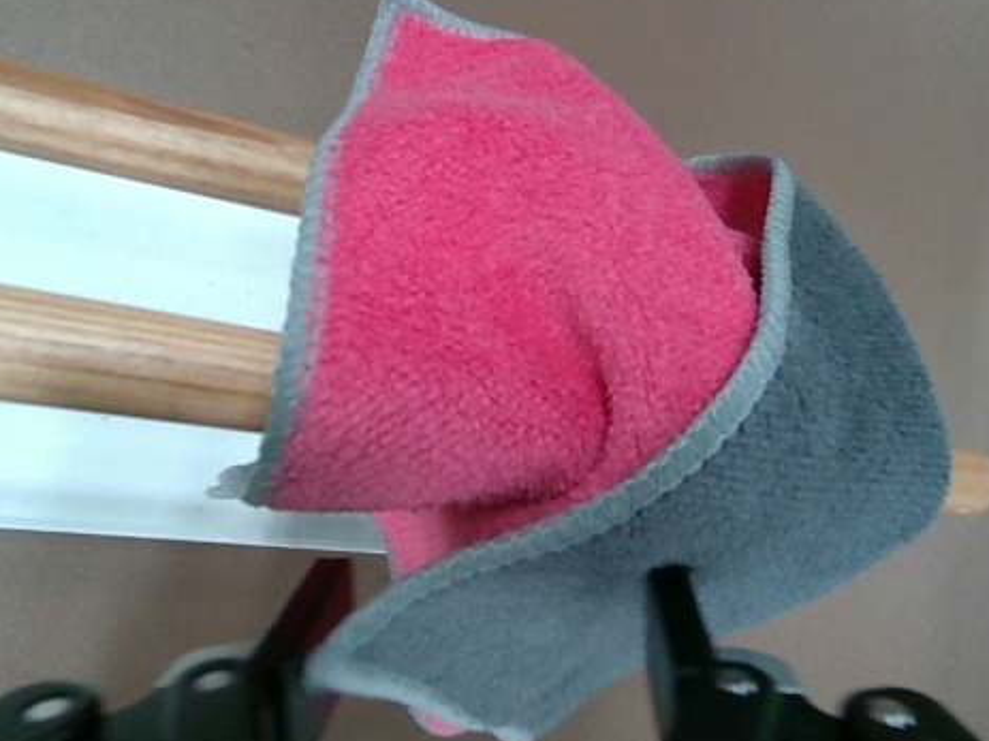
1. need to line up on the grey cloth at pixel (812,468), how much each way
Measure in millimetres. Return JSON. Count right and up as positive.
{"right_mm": 54, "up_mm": 34}
